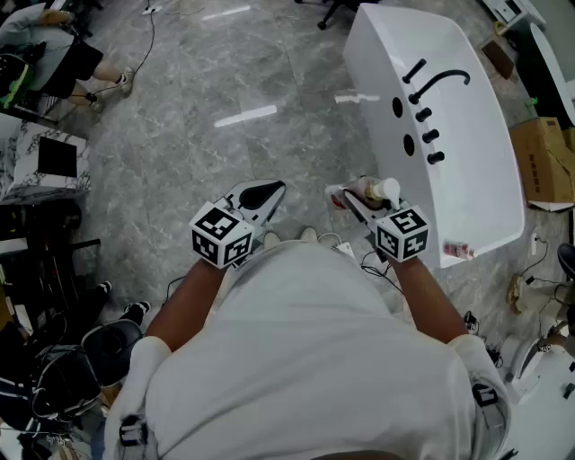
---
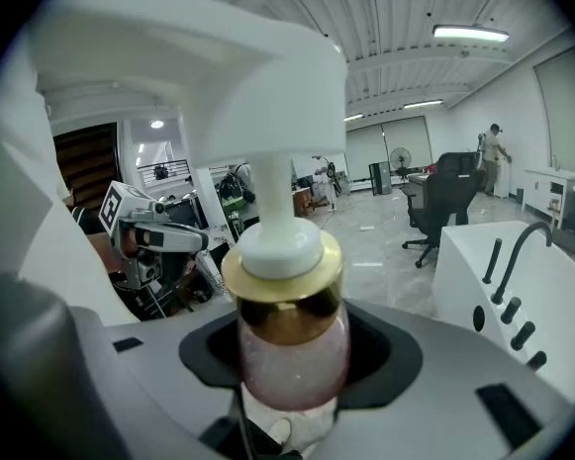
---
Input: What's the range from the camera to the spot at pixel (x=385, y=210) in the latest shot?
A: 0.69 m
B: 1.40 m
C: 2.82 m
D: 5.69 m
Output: C
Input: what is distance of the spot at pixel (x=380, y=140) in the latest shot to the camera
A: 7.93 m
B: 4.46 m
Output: B
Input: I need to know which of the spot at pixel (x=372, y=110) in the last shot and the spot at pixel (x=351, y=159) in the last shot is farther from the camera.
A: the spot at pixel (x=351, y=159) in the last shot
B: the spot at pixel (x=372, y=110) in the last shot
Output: A
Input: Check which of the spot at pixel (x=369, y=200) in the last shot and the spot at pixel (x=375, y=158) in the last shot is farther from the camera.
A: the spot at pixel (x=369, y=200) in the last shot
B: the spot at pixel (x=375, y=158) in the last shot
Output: B
